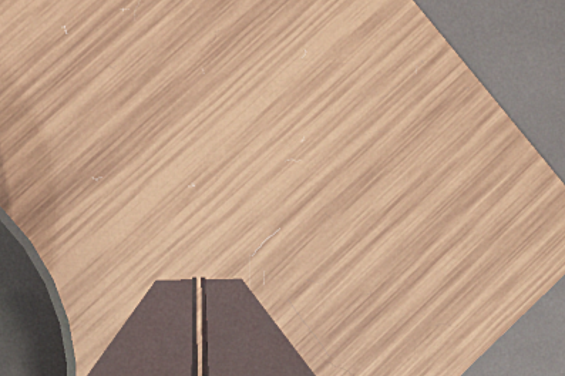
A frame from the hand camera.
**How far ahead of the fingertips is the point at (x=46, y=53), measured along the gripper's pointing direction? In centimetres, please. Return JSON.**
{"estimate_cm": 13.0}

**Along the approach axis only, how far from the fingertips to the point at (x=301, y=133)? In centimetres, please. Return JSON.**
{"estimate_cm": 12.7}

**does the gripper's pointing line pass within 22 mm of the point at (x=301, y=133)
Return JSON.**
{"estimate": false}

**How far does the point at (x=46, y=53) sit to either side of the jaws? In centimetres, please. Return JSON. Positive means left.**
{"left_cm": 5.8}

